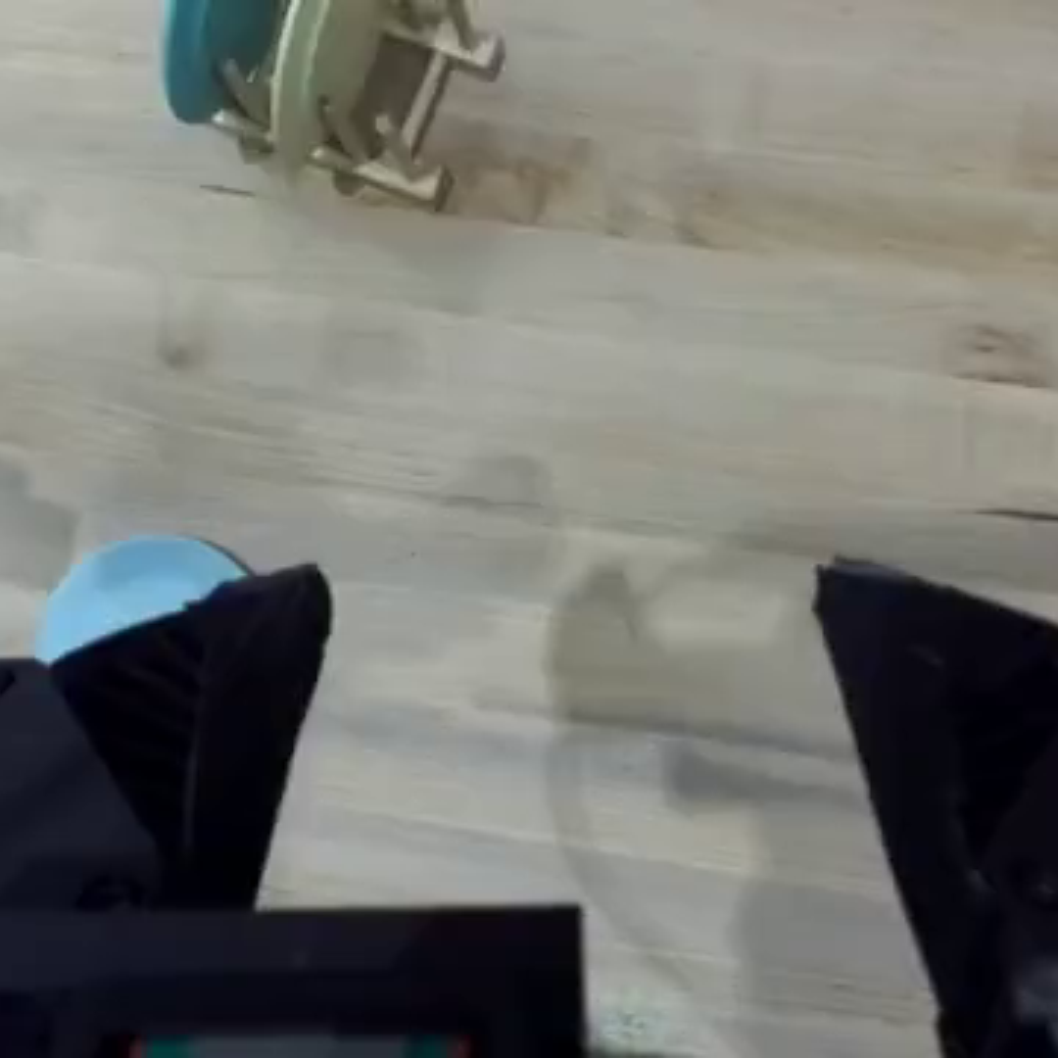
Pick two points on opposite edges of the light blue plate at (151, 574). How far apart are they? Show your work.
Physical size ≈ 9.0 cm
Opposite edges: (43, 618), (217, 547)
Size in pixels = √((217 − 43)² + (618 − 547)²) = 188 px
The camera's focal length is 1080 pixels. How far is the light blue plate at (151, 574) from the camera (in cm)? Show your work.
Distance = focal length × physical size ÷ size in pixels = 1080 × 9.0 ÷ 188 = 51.7 cm
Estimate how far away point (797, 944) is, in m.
0.481
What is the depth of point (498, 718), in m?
0.495
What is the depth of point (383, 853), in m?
0.495
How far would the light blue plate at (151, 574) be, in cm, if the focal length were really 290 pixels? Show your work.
Distance = focal length × physical size ÷ size in pixels = 290 × 9.0 ÷ 188 = 13.9 cm
